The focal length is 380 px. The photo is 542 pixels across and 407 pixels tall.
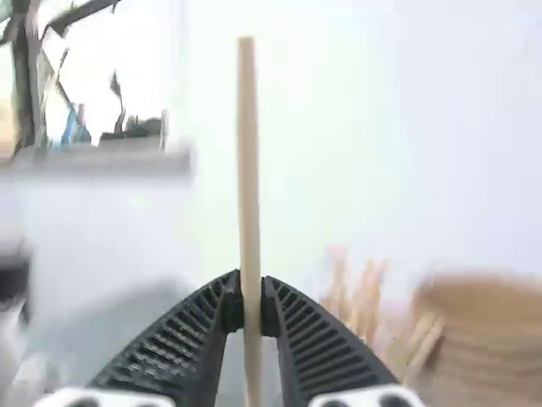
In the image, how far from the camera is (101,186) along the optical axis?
2.834 feet

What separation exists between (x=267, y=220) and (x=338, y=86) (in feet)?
0.739

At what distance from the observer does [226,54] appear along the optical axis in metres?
0.593

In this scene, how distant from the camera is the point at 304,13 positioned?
507mm

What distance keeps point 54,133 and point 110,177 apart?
0.274 meters

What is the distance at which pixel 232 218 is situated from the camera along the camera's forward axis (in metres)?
0.637

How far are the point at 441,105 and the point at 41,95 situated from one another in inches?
40.96

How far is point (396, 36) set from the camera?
1.457 ft

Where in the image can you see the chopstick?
(246,153)

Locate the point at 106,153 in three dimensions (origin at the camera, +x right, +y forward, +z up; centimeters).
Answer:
(-37.9, 83.9, 10.9)

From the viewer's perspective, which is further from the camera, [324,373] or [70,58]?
[70,58]

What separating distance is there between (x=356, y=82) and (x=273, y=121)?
0.138m

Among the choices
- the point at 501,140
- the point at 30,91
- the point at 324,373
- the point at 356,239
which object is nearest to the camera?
the point at 324,373

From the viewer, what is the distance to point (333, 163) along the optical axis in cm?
51.6

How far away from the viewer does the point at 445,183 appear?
0.438 m

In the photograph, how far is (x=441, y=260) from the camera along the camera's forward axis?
1.490 ft

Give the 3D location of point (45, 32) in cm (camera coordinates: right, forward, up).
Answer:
(-62.9, 102.4, 45.9)

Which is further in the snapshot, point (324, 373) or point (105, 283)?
point (105, 283)
